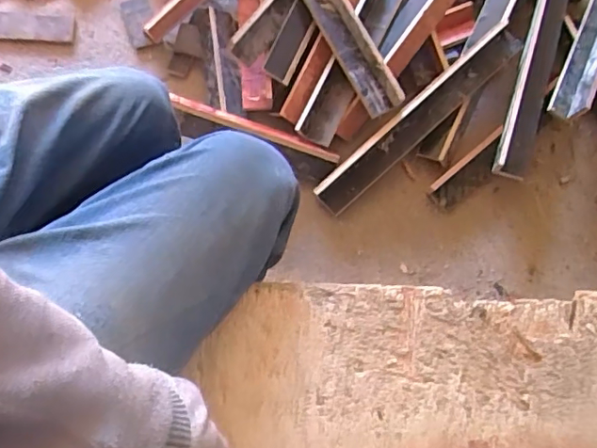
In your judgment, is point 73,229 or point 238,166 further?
point 238,166

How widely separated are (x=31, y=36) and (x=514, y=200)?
3.539 feet

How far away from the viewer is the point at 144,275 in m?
0.393

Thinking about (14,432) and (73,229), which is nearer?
(14,432)

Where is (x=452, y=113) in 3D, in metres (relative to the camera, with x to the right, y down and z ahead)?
(0.309, -0.222, 1.119)

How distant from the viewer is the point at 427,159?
44.77 inches

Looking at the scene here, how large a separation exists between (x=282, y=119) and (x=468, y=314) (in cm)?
75.2

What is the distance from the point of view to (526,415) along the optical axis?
0.444 metres

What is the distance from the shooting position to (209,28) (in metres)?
1.171

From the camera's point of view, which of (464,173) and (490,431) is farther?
(464,173)

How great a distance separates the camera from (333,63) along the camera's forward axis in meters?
1.099

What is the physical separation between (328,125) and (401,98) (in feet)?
0.502

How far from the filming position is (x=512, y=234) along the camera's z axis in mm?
1129

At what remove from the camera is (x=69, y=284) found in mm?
384

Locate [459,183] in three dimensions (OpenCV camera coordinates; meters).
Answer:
(0.322, -0.082, 1.110)

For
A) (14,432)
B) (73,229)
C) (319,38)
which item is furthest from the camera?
(319,38)

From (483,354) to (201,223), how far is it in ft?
0.825

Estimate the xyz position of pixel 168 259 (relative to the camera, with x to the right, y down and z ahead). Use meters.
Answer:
(-0.094, 0.025, 0.401)

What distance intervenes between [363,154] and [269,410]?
2.384 ft

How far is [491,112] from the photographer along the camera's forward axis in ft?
3.918

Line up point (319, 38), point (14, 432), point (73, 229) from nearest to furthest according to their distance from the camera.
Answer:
point (14, 432) < point (73, 229) < point (319, 38)

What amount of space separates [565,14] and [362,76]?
1.526ft

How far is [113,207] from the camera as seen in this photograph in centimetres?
42.9
